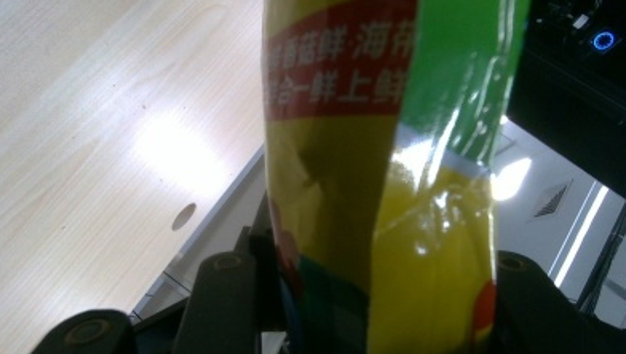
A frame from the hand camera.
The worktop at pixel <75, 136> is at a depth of 10.0 in.
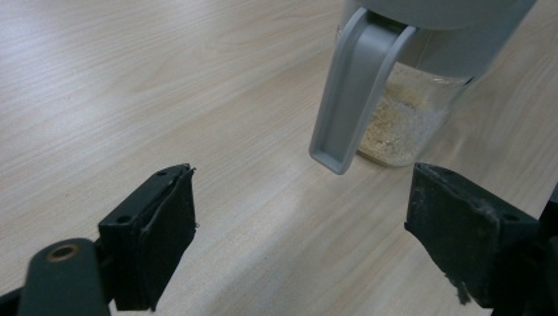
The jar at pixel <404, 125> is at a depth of 5.9 in.
